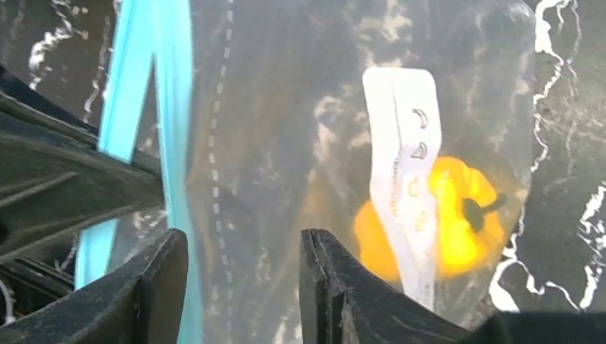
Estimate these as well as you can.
**From pixel (x=169, y=269), how far is pixel (x=485, y=162)?
1. 0.258 m
2. 0.026 m
3. 0.121 m
4. 0.056 m**
1

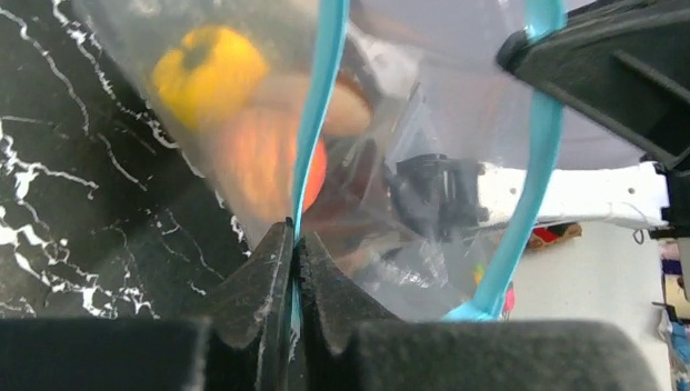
**From pixel (x=527, y=311), how far is pixel (x=172, y=312)?
1. 1.549 m
2. 2.732 m
3. 4.817 m**
2

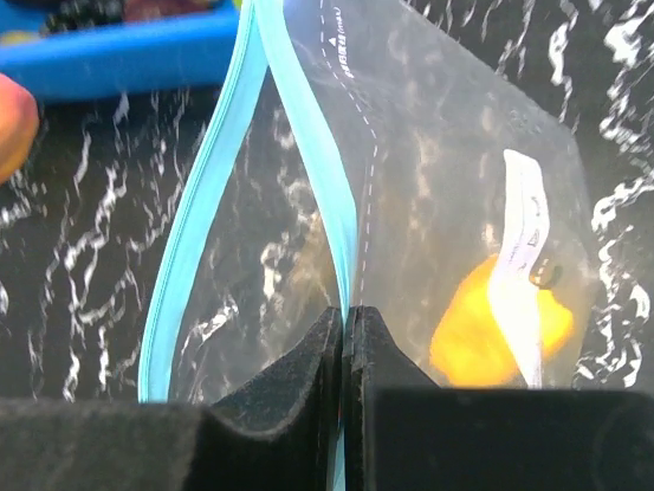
**From pixel (x=196, y=482), how far is pixel (x=286, y=373)?
1. 0.038 m
2. 0.055 m**
2

